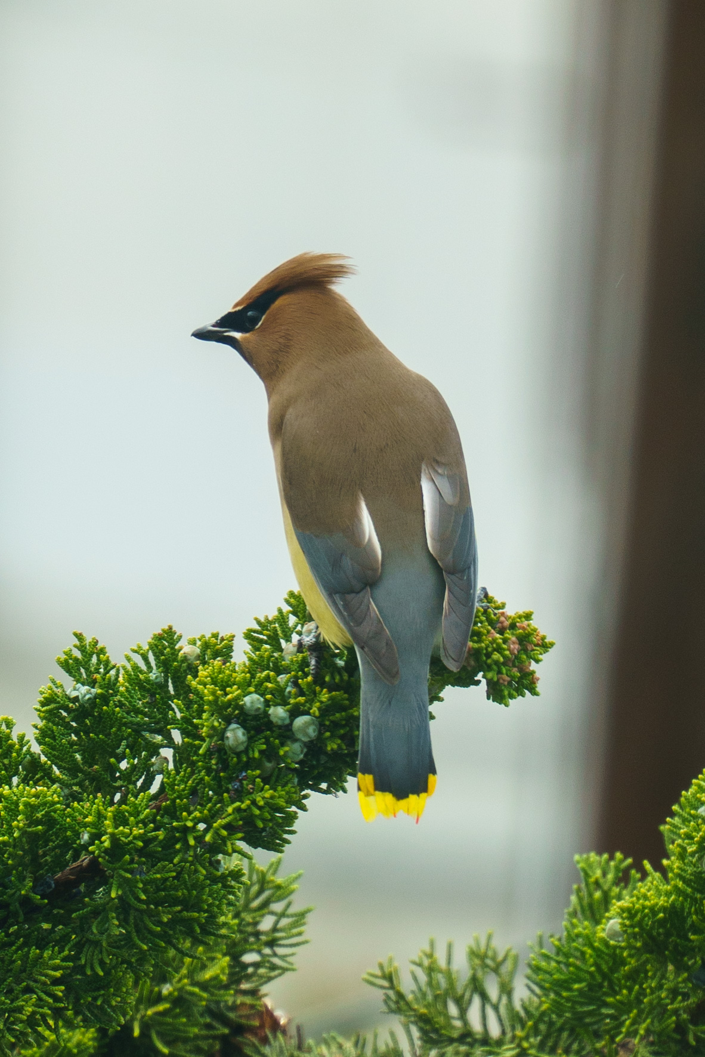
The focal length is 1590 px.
Q1. To pick up the cedar waxwing, how wide is it across? Give it in millimetres. Reply in plain English.
A1. The physical width of the cedar waxwing comes out to 48 mm.

Q2. In this picture, how far from the camera is the cedar waxwing? Give it in millimetres. Reply in plain English.
A2. The cedar waxwing has a depth from the camera of 412 mm.

Q3. Figure out the length of the cedar waxwing. Give it in millimetres. Reply in plain English.
A3. The length of the cedar waxwing is about 150 mm.

